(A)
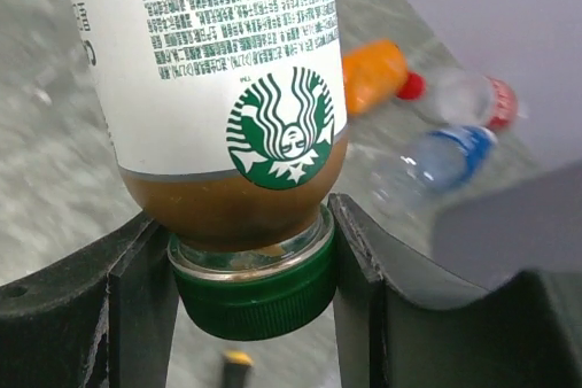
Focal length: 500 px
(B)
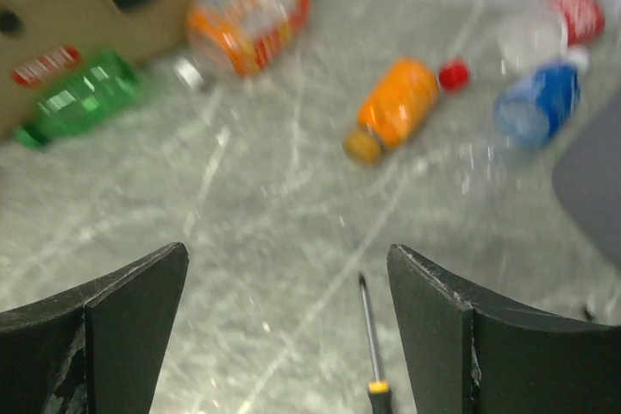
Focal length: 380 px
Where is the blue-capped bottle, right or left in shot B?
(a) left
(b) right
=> (b)
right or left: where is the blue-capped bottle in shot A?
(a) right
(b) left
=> (a)
